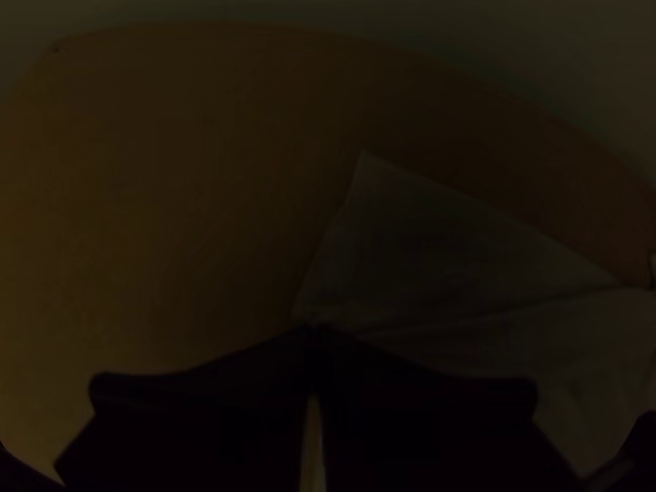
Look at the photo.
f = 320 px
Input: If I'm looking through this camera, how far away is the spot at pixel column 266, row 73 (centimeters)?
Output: 20.2 cm
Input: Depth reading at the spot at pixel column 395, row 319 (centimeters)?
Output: 12.8 cm
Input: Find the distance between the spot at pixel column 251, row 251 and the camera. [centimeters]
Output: 14.4 cm
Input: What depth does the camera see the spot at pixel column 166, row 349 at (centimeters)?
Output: 11.7 cm
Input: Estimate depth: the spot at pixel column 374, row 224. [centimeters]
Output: 15.1 cm
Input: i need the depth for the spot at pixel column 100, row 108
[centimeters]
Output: 16.2 cm
